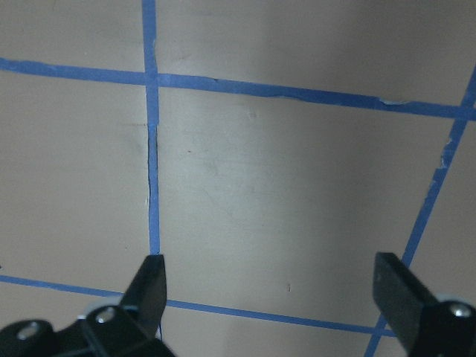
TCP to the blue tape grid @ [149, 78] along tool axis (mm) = 131
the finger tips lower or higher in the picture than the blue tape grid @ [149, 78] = lower
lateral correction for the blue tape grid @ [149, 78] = left
